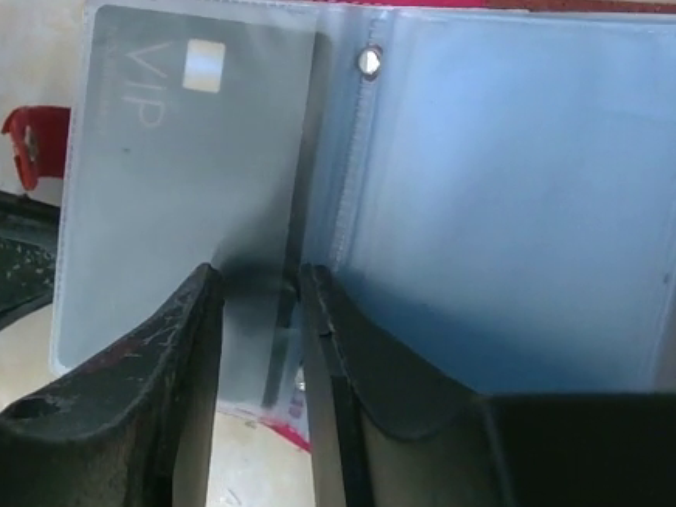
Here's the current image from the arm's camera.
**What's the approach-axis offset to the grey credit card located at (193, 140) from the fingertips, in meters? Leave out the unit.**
0.023

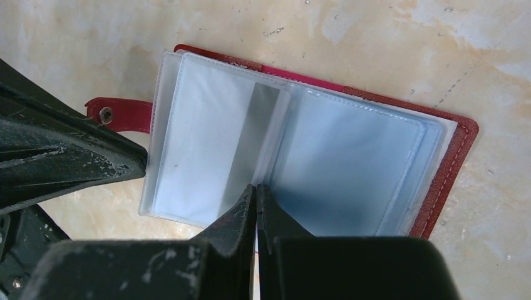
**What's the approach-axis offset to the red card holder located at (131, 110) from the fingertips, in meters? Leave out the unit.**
0.045

